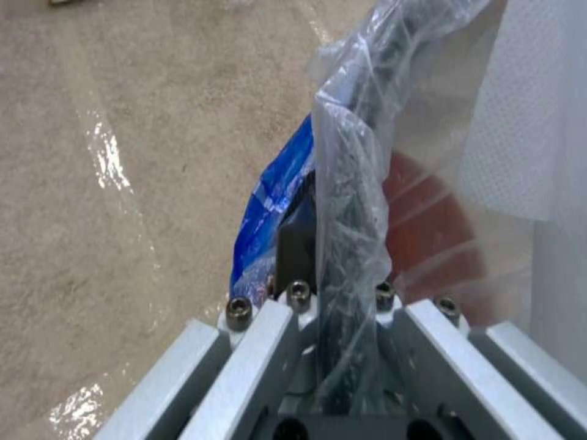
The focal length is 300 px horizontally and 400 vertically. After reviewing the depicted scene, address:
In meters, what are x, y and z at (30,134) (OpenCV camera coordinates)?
(-0.416, -0.100, 0.466)

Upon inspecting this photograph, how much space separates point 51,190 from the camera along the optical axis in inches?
17.35

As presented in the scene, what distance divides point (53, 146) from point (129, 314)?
0.812 ft

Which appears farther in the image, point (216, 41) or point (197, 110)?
point (216, 41)

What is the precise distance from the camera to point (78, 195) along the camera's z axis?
44.9 centimetres

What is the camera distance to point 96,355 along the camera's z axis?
1.244 ft

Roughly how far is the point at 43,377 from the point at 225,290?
0.230m

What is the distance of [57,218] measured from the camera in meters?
0.428

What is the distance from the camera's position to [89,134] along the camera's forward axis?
19.37 inches

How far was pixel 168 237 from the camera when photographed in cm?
46.3

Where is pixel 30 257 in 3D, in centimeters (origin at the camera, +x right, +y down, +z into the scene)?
(-35.9, 4.0, 40.0)

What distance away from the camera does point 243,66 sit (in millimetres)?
647

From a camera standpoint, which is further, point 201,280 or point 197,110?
point 197,110

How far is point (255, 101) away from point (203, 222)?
237 millimetres

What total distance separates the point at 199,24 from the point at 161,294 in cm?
46.9

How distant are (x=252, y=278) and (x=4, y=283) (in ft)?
1.435

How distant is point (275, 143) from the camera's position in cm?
59.1

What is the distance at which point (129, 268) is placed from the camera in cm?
43.0

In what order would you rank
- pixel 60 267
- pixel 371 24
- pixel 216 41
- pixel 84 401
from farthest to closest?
1. pixel 216 41
2. pixel 60 267
3. pixel 84 401
4. pixel 371 24

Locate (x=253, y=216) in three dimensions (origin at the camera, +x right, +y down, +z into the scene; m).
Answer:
(-0.020, -0.001, 0.142)

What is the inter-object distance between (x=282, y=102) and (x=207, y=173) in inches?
8.41

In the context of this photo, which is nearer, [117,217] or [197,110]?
[117,217]

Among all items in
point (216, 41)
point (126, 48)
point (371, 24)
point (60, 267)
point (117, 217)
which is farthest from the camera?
point (216, 41)
